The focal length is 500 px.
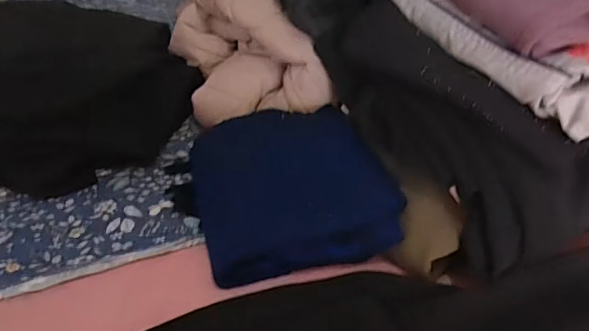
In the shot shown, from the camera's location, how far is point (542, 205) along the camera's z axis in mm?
381

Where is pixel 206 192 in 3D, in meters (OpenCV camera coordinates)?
(-0.086, 0.027, 0.492)

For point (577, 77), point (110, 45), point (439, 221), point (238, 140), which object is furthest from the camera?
point (110, 45)

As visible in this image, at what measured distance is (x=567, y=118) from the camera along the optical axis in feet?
1.198

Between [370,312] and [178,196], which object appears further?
[178,196]

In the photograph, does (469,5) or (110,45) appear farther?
(110,45)

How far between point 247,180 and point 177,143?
0.176m

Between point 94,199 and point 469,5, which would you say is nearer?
point 469,5

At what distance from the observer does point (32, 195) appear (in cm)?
53.9

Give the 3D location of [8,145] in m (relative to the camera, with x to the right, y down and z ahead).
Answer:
(-0.311, -0.021, 0.548)

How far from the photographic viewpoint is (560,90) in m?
0.362

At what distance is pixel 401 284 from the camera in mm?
400

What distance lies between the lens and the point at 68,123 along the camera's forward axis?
0.585m

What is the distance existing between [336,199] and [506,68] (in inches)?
6.99

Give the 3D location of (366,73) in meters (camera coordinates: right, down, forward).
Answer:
(0.070, -0.090, 0.488)

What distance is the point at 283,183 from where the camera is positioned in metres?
0.476

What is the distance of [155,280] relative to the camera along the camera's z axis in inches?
17.13

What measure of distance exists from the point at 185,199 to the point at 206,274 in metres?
0.113

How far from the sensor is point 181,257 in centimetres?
45.7

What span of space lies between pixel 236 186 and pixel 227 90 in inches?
6.67

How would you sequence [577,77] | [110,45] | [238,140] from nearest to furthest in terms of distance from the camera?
[577,77] < [238,140] < [110,45]

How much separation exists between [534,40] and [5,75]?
0.580 m

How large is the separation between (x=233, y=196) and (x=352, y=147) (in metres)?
0.126
